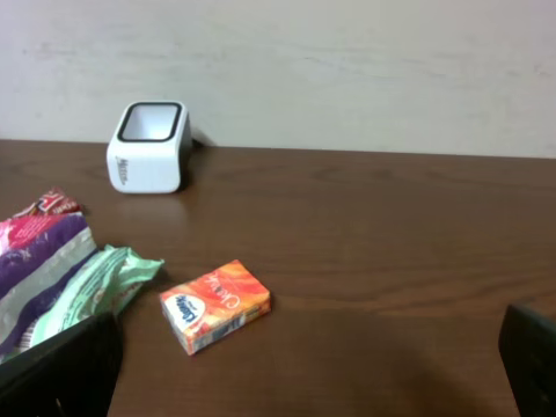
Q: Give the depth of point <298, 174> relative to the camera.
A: ~539 mm
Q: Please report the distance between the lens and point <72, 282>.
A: ~291 mm
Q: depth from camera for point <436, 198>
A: ~474 mm
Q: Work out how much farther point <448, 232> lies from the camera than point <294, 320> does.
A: ~101 mm
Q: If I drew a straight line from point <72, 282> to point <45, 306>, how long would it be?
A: ~28 mm
